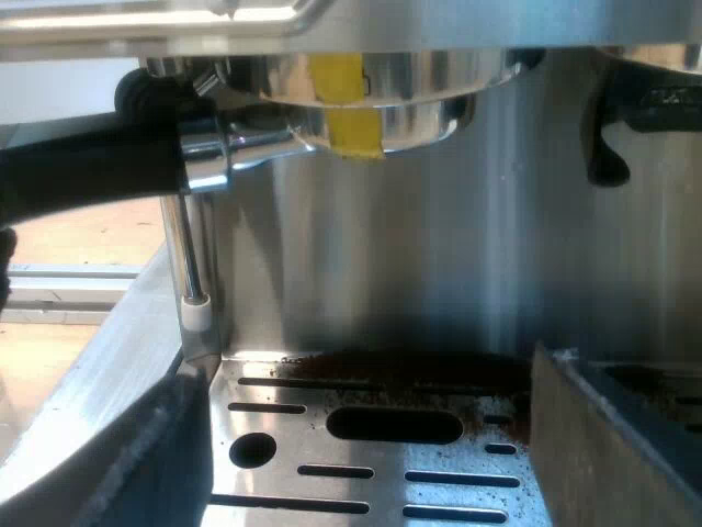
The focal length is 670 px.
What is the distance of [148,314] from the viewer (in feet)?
1.233

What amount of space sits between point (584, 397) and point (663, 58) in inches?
4.93

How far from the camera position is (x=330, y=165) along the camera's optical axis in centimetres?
27.0

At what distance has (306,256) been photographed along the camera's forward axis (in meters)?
0.294

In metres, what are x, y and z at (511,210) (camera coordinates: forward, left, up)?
(0.274, -0.062, 0.027)

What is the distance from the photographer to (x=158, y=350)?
0.348 meters

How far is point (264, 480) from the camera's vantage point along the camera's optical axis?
262mm

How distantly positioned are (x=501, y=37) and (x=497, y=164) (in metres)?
0.139

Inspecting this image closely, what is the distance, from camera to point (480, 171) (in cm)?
26.8

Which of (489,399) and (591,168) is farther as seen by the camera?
(489,399)

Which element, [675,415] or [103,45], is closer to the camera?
[103,45]

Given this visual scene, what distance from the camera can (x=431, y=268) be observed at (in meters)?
0.291

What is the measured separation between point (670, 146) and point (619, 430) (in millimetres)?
201

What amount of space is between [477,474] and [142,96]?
19.2 centimetres

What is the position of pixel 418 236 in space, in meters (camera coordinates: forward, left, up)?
(0.283, -0.024, 0.016)

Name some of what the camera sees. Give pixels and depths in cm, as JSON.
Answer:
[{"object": "drip tray", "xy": [274, 423], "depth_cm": 28.9}]

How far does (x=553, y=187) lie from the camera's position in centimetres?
26.8
